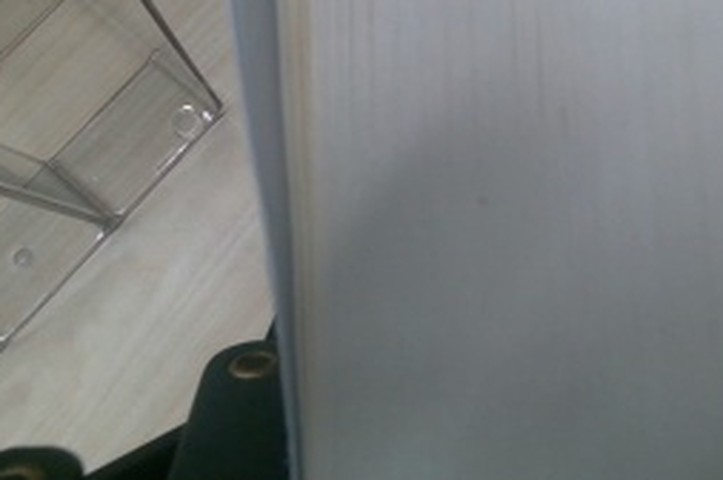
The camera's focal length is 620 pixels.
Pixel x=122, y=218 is 0.0 centimeters above the table.
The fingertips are 20.8 centimeters off the table.
